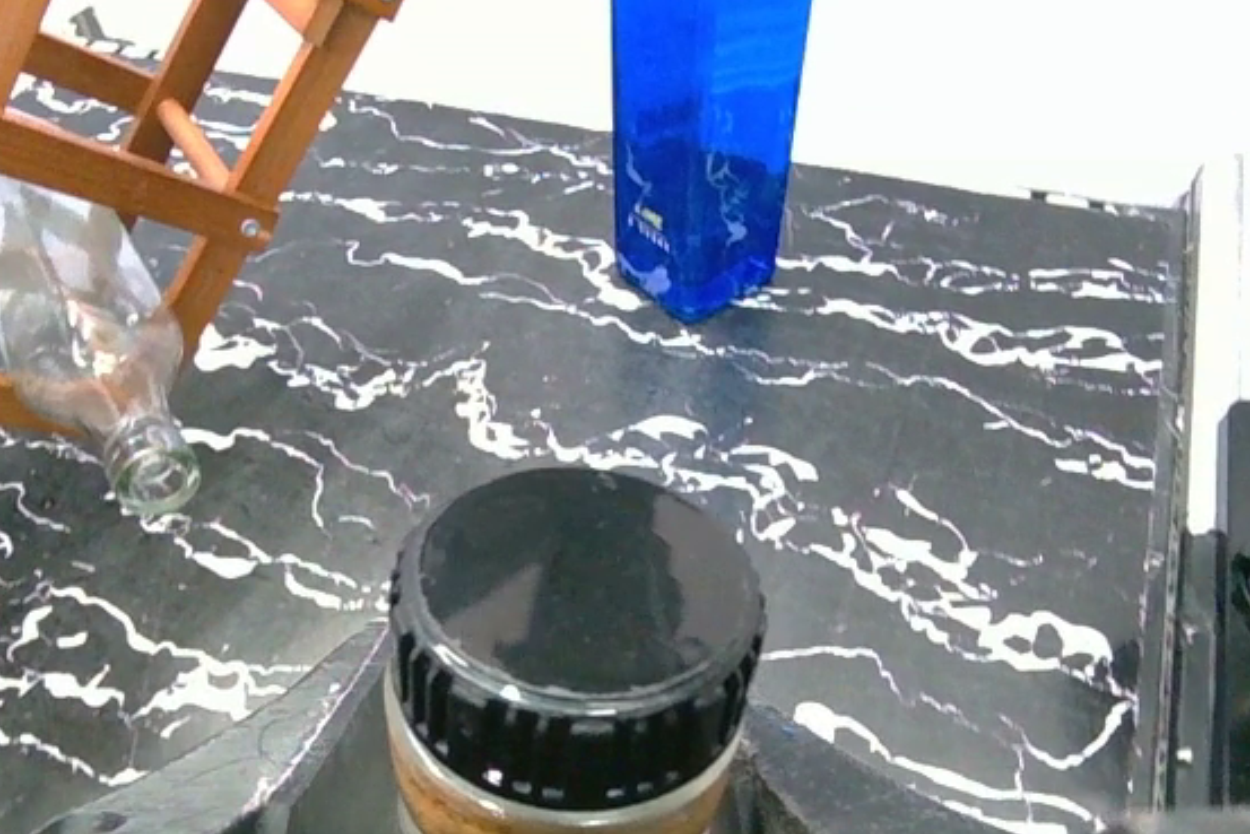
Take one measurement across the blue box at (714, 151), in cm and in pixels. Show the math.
Physical span ~ 7.6 cm
Opposite edges: (613, 151), (790, 151)
Span in pixels = 790 - 613 = 177 px
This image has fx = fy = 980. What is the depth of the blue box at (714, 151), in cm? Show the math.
Distance = focal length * physical span / span in pixels = 980 * 7.6 / 177 = 42.1 cm
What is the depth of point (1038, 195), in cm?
53.6
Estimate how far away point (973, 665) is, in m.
0.348
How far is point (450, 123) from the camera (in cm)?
59.0
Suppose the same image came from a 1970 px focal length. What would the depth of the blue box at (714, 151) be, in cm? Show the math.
Distance = focal length * physical span / span in pixels = 1970 * 7.6 / 177 = 84.6 cm
